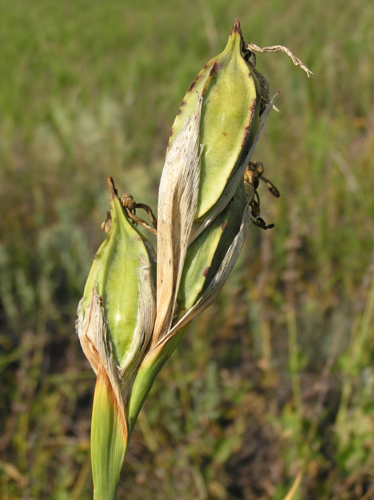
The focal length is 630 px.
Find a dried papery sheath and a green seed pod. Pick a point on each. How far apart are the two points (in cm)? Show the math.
Dried papery sheath: pixel (176, 216), depth ≈ 15.4 cm
Green seed pod: pixel (222, 118), depth ≈ 14.5 cm
Offset across the image ≈ 2.4 cm
Depth offset = 15.4 − 14.5 = 0.9 cm
Straight-line distance = √(offset across the image² + depth offset²) = √(2.4² + 0.9²) = 2.6 cm
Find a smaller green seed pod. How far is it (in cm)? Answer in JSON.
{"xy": [122, 284], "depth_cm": 15.8}
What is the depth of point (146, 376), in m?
0.158
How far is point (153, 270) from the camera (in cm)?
16.2
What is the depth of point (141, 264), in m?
0.159
